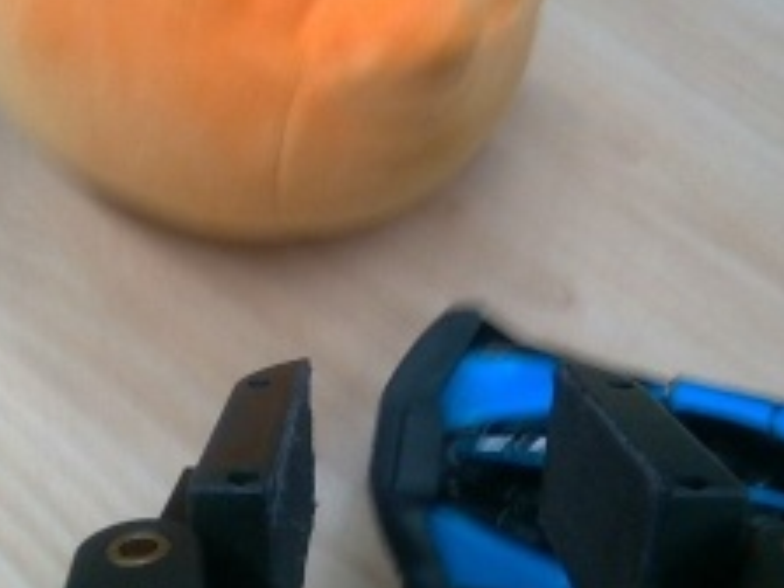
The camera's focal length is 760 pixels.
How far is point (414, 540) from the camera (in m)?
0.143
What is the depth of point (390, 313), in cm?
20.1
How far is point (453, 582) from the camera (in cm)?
13.6
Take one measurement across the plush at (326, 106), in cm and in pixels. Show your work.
Real size ≈ 12.4 cm
Endpoints: (1, 106), (505, 106)
Apparent size = 505 - 1 = 504 px
